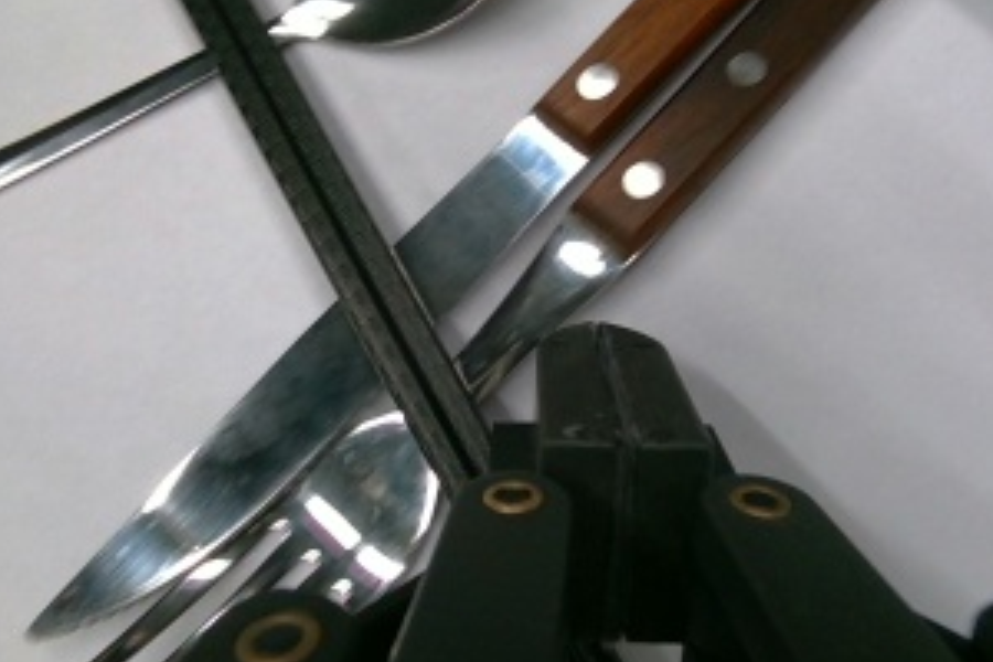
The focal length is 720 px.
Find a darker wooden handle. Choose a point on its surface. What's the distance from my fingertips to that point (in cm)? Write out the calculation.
Where the fingertips would meet: at (579, 370), depth: about 11.2 cm
Darker wooden handle: at (789, 24), depth: about 11.9 cm
Ahead = object depth - fingertip depth = 11.9 - 11.2 = 0.7 cm
Right of the fingertips: about 3.6 cm
Down from the fingertips: about -5.7 cm
Total distance = sqrt(ahead^2 + right^2 + down^2) = sqrt(0.7^2 + 3.6^2 + (-5.7)^2) = 6.8 cm
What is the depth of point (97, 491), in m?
0.109
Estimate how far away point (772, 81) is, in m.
0.117
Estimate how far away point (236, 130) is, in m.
0.126
